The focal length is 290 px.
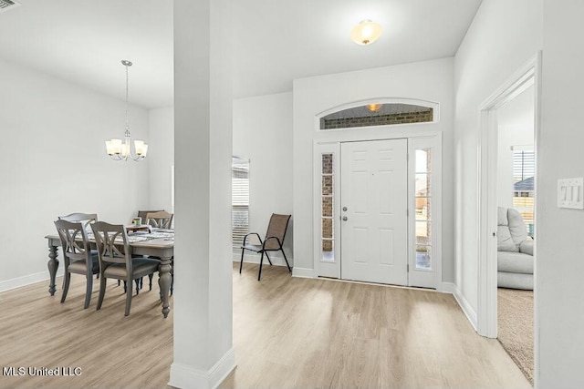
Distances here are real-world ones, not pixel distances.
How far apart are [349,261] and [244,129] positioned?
9.65 feet

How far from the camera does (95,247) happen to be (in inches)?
133

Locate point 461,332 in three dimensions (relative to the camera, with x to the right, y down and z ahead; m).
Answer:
(1.52, 1.24, 2.55)

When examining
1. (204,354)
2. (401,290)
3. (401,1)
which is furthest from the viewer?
(401,290)

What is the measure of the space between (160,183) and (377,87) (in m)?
4.53

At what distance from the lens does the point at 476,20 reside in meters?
2.70

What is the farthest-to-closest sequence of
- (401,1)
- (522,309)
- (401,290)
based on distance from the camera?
(401,290) → (522,309) → (401,1)

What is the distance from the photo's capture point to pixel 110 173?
5.11 m

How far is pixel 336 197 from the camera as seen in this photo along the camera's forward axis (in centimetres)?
414

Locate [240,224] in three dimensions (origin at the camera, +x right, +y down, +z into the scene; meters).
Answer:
(-0.95, 0.56, 5.27)

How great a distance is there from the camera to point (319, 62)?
374 cm

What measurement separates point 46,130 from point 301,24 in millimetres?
3907

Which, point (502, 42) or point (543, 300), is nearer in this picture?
point (543, 300)

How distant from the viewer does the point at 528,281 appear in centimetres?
359

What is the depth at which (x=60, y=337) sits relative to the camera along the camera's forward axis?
2455 millimetres

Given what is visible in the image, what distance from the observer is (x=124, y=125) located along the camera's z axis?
17.5ft

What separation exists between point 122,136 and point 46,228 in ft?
6.63

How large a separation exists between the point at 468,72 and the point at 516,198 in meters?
4.20

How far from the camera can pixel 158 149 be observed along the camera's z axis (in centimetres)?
587

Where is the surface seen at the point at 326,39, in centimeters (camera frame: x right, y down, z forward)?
(38, -173, 318)

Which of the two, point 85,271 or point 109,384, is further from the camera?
point 85,271

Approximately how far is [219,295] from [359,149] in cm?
287

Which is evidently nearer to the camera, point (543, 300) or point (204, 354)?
point (543, 300)
